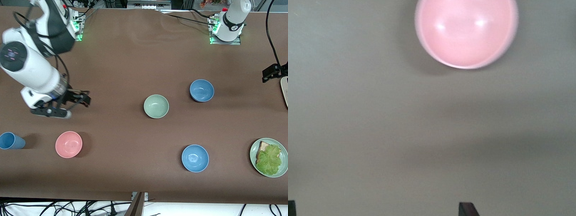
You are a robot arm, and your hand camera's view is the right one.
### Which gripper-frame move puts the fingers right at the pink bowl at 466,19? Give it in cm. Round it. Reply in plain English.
You'd move 12 centimetres right, 16 centimetres up and 28 centimetres forward.

